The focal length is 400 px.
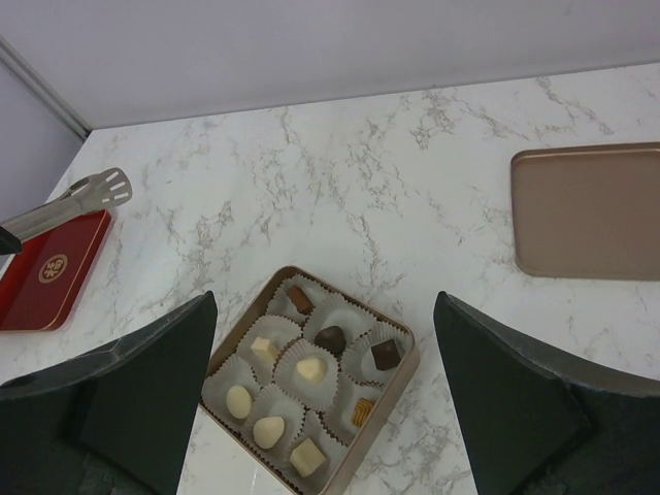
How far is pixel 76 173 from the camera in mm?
821

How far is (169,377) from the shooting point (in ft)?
0.35

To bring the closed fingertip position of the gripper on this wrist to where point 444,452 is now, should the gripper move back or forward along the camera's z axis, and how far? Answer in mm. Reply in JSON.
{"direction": "forward", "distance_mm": 232}

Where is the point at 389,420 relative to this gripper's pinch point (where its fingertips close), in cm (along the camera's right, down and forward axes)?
(6.4, 15.4, 26.1)

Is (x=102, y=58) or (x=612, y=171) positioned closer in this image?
(x=612, y=171)

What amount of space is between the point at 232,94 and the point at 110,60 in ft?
0.77

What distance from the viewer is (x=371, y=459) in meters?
0.40

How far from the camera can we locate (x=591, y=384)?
68mm

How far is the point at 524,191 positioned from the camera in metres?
0.51

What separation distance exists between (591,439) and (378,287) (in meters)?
0.43

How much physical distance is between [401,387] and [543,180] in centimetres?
31.8

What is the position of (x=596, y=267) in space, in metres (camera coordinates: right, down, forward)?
(0.291, 0.021, 0.433)

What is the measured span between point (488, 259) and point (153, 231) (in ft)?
1.69

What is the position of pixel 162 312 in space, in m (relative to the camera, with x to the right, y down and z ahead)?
(-0.233, 0.091, 0.565)

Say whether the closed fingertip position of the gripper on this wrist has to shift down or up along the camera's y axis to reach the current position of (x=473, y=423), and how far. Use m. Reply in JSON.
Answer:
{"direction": "down", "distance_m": 0.028}

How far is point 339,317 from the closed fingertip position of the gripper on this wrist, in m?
0.33

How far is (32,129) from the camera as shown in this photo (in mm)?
834

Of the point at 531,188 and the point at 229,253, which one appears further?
the point at 229,253

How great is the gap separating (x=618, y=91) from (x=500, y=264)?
0.32 metres

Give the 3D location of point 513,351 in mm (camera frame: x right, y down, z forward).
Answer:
(42, 23, 90)

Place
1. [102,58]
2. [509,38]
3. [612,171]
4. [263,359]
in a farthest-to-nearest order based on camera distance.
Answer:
[102,58] → [509,38] → [612,171] → [263,359]

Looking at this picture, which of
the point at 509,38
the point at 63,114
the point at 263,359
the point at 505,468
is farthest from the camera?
the point at 63,114

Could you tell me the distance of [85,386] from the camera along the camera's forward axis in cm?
7.2

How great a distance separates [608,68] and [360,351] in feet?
1.83

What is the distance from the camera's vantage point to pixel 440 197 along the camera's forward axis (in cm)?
53.9

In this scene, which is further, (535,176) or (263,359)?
(535,176)

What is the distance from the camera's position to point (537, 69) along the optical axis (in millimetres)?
621
